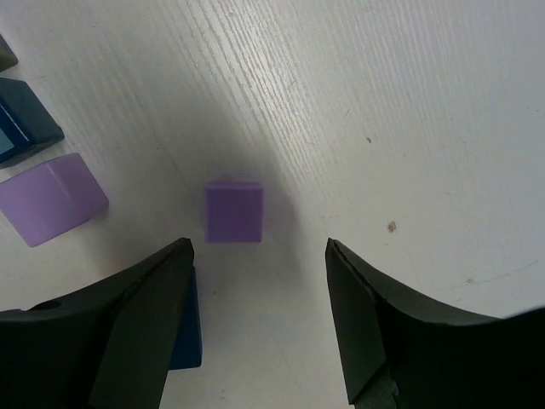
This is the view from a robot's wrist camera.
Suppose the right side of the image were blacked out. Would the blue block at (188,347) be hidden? no
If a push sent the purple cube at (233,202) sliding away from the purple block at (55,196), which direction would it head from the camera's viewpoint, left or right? right
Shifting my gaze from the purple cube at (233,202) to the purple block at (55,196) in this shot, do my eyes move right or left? left
